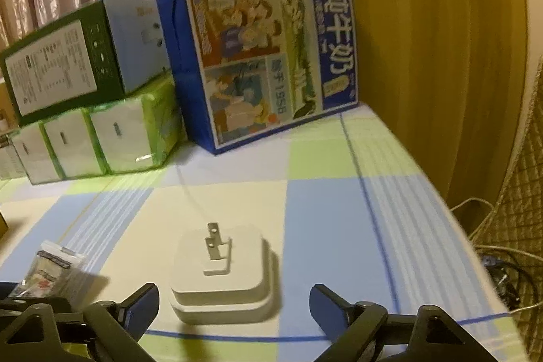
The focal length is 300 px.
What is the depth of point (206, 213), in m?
0.272
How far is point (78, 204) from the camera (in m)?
0.325
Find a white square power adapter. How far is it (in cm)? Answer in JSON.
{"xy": [223, 278], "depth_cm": 16.9}
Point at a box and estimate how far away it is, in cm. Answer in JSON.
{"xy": [262, 48], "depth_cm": 32.2}
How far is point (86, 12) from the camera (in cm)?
24.6
